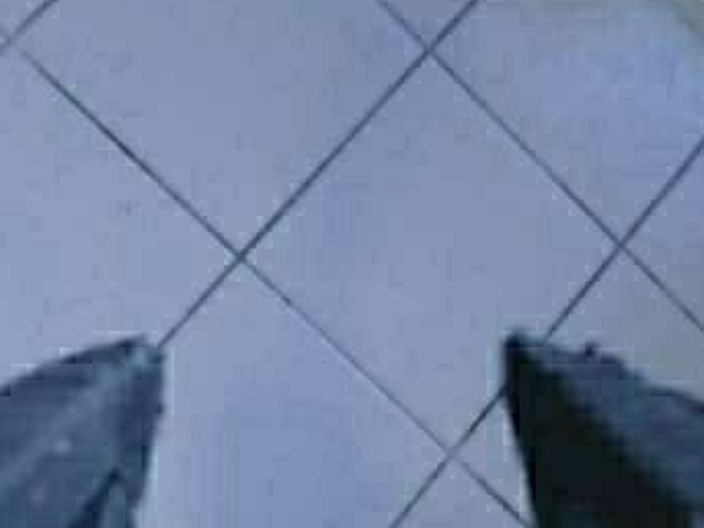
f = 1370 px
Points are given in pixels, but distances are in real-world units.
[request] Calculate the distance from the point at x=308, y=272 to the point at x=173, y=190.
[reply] approx. 0.15 metres
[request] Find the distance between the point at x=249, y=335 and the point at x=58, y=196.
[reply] approx. 0.22 metres
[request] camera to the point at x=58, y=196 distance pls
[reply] approx. 1.24 metres
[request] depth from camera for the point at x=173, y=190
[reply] approx. 1.27 metres
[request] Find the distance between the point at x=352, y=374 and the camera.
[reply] approx. 1.31 metres
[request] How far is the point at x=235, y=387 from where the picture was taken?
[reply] approx. 1.28 metres
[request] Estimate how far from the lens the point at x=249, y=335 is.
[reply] approx. 1.28 metres
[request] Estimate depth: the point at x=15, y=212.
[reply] approx. 1.23 metres
